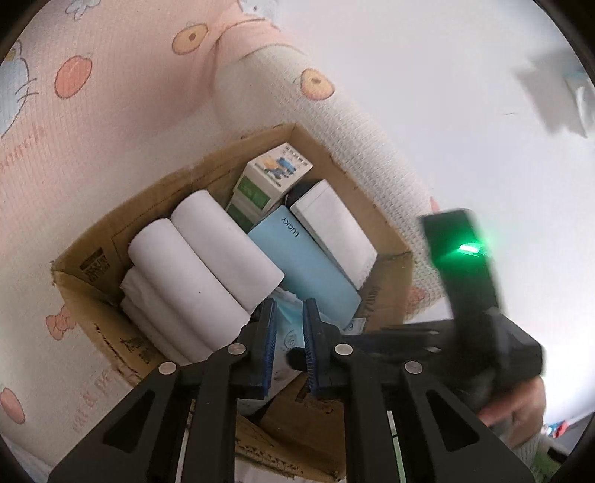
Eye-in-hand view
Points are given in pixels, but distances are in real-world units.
The segment joining the point at (220, 275) and the point at (335, 74) has a length of 347 mm.
The point at (405, 200) and the point at (387, 376) differ in depth, and the closer of them is the point at (387, 376).
Relative to the camera, the point at (400, 120) sits at a depth of 317 mm.
Along the camera's viewing axis, the point at (362, 106) is 289 mm out.
The distance between the lens and the point at (220, 275) is 164 mm.
